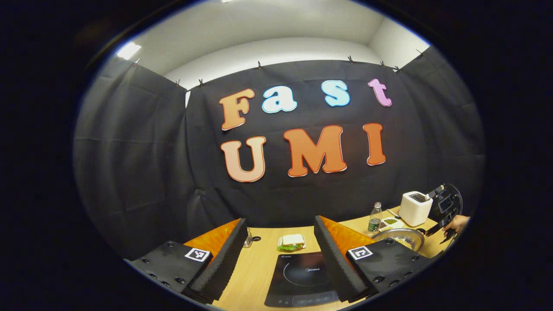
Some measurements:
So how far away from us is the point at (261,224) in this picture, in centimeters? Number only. 80.4
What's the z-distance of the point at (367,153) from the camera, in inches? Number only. 27.0
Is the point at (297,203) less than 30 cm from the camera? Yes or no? no
